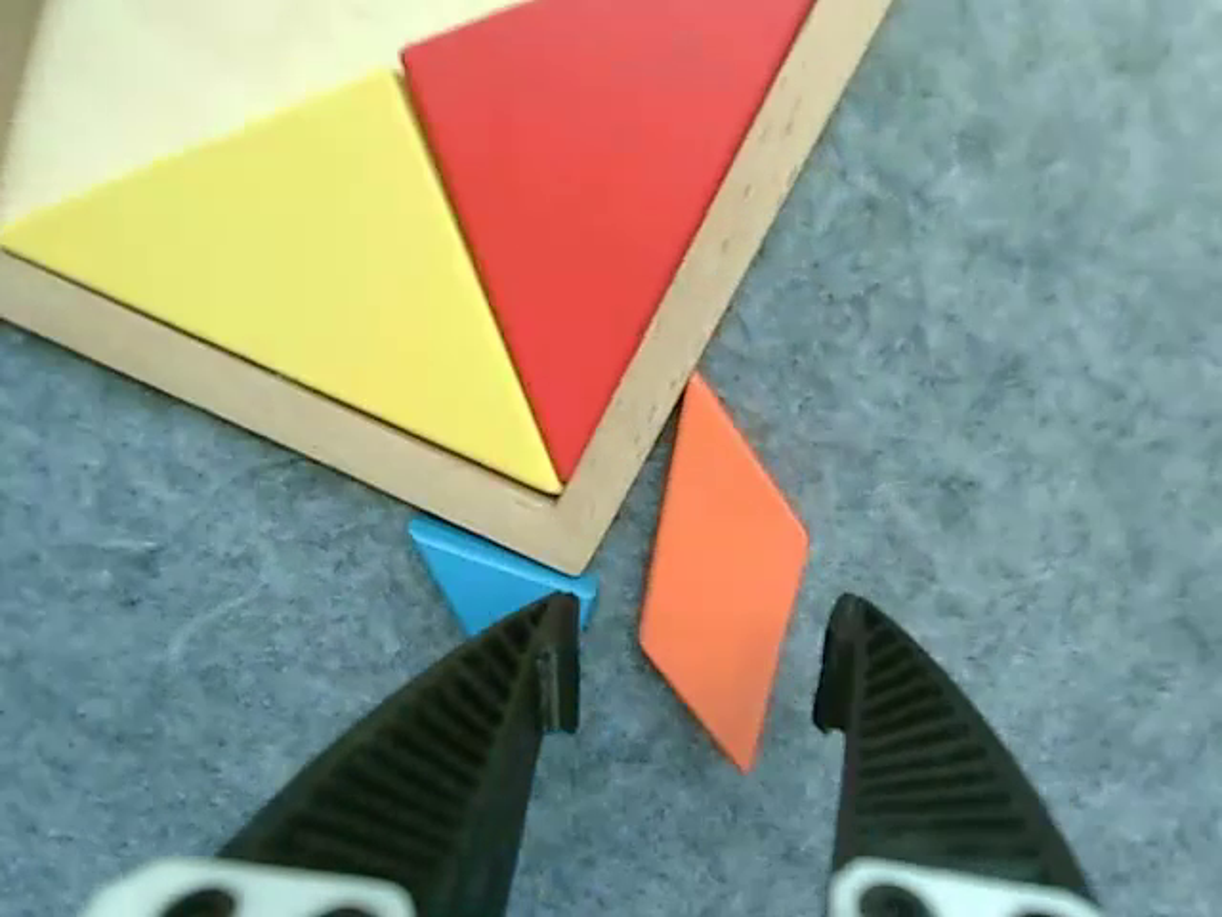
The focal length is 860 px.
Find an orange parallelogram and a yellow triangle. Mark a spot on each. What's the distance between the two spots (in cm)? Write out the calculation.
Orange parallelogram: pixel (722, 572), depth ≈ 14.5 cm
Yellow triangle: pixel (304, 249), depth ≈ 13.0 cm
Difference in the image plane ≈ 8.2 cm
Depth difference = 14.5 - 13.0 = 1.5 cm
Total distance = sqrt(difference in the image plane^2 + depth difference^2) = sqrt(8.2^2 + 1.5^2) = 8.3 cm
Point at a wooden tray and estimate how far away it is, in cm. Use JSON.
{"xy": [722, 247], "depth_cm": 12.9}
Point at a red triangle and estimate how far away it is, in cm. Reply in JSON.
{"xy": [590, 172], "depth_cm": 12.6}
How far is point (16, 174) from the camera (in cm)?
13.1
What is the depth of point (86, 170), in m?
0.132
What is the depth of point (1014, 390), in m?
0.144
